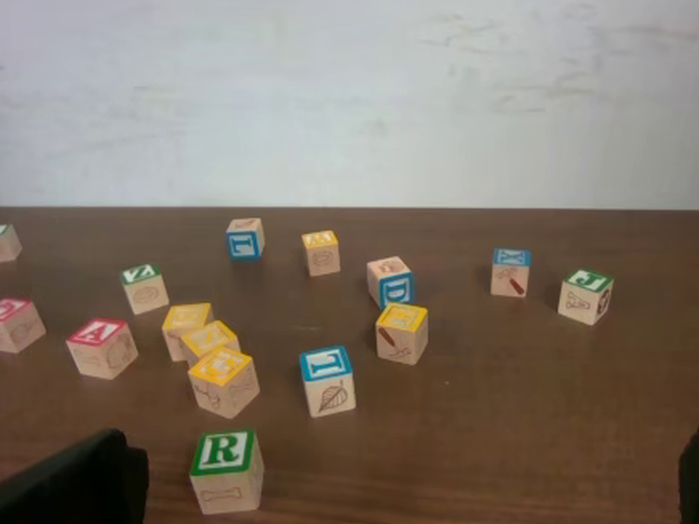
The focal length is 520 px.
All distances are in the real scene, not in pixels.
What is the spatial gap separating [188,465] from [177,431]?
0.102 ft

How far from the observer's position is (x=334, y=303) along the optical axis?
18.06 inches

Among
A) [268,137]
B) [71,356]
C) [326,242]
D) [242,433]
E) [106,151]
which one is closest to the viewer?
[242,433]

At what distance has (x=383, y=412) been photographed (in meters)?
0.337

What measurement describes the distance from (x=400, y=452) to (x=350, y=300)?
0.174 meters

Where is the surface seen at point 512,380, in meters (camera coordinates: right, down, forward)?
(0.113, 0.082, 0.352)

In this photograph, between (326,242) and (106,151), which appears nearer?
(326,242)

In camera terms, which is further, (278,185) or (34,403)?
(278,185)

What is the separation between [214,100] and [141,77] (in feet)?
0.281

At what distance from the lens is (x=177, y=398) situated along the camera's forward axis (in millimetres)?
367

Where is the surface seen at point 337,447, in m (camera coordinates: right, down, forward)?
(-0.007, 0.113, 0.314)

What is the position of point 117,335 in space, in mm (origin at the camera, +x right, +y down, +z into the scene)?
(-168, 54, 391)

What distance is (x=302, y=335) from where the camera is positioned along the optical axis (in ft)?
1.380

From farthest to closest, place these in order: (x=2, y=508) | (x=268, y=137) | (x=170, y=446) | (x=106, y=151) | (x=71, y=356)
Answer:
(x=106, y=151) → (x=268, y=137) → (x=71, y=356) → (x=170, y=446) → (x=2, y=508)

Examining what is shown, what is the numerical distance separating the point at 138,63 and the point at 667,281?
60.3 centimetres

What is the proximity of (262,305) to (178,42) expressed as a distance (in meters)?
0.329

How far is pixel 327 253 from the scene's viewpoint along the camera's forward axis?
1.649 feet

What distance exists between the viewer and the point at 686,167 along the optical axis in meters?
0.562

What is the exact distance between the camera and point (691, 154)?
55.4 centimetres

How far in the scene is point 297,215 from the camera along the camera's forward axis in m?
0.638

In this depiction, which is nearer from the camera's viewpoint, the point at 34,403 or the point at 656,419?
the point at 656,419

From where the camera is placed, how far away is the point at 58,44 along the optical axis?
2.020ft

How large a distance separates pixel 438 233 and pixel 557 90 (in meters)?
0.200
